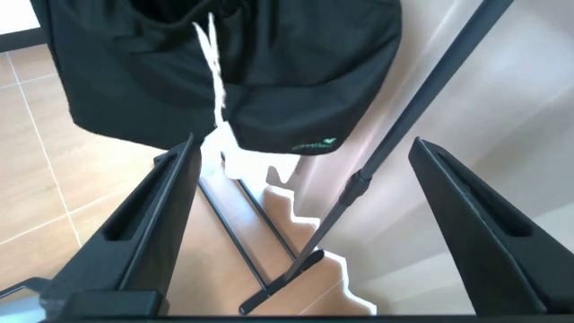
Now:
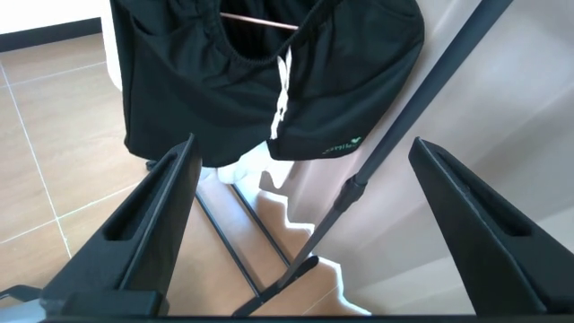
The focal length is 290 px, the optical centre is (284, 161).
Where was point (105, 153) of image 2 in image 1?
[113, 149]
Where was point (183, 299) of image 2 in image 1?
[190, 292]
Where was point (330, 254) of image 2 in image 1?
[335, 248]
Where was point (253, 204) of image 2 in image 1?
[259, 198]
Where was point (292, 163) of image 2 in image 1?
[298, 158]
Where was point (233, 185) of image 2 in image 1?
[240, 180]
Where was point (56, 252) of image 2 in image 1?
[68, 246]
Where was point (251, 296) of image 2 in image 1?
[258, 289]
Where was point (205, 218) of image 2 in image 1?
[212, 213]
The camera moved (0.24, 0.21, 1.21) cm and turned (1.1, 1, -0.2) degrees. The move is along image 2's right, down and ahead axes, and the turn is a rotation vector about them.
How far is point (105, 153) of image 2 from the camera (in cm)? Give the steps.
In image 1: (113, 149)
Lens distortion: small
With the camera's turn undone = (113, 149) rotated by (-1.1, -1, 0.2) degrees = (106, 154)
Shift in x = 106 - 105 = 1 px, too small to triangulate
Estimated depth ≈ 130.9 cm
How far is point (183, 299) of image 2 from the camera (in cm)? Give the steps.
In image 1: (190, 292)
Lens distortion: small
With the camera's turn undone = (190, 292) rotated by (-1.1, -1, 0.2) degrees = (183, 299)
Shift in x = 183 - 183 = 0 px, too small to triangulate
Estimated depth ≈ 104.0 cm
